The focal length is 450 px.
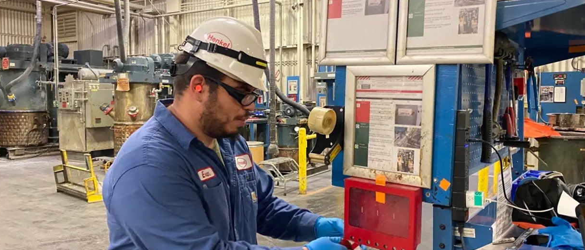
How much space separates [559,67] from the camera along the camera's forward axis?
8148 mm

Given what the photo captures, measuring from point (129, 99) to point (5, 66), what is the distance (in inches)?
136

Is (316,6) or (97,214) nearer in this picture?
(97,214)

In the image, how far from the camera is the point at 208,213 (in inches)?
56.3

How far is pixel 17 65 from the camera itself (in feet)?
30.1

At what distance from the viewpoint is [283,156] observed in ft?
24.1

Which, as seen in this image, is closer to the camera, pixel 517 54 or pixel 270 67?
pixel 517 54

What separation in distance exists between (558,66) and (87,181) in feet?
26.4

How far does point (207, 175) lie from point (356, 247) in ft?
2.18

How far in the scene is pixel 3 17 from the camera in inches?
539

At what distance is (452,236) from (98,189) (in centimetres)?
526

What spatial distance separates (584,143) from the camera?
4.81 metres

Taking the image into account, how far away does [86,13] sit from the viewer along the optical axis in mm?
14374

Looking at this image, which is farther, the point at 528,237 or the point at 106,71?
the point at 106,71

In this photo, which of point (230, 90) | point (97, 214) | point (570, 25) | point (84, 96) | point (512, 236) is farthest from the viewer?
point (84, 96)

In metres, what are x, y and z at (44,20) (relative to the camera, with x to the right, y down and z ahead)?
(-8.20, -3.45, 14.79)

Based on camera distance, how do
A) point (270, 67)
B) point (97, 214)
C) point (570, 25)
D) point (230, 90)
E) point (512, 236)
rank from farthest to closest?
point (97, 214)
point (270, 67)
point (512, 236)
point (570, 25)
point (230, 90)

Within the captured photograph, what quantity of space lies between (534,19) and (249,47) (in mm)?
976

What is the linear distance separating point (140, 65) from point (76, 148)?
2.34 metres

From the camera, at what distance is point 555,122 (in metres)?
5.67

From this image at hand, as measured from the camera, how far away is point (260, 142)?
7.20 metres

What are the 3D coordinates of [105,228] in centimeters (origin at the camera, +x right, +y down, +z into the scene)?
(-194, 107, 463)

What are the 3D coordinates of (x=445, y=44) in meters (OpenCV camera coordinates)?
(0.52, -0.27, 1.52)
